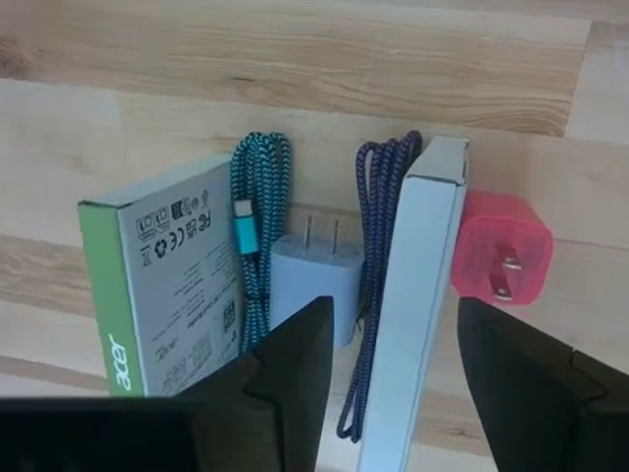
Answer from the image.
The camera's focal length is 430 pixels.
Operator: Tell me how far into the scene the point at (277, 140) sits, measured from the camera. Answer in cm. Round it. Just the number.
Robot: 19
Operator: Estimate how far the point at (81, 154) lies from the point at (587, 370) in the physical scene. Answer in cm. Round it. Just the number.
Robot: 24
Operator: What depth would a depth sensor at the camera report for the point at (587, 370), in cm? Round it. Just the number.
Robot: 6
Operator: Depth to the point at (129, 146), please. Answer in cm. Round it. Just the number.
Robot: 22
Operator: If you stretched a string from the point at (129, 146) straight to the point at (277, 140), how long would it be, in cm? Round it. Just the number.
Robot: 8
Operator: Let me know the depth of the point at (199, 354). Answer in cm. Round it. Just the number.
Robot: 19
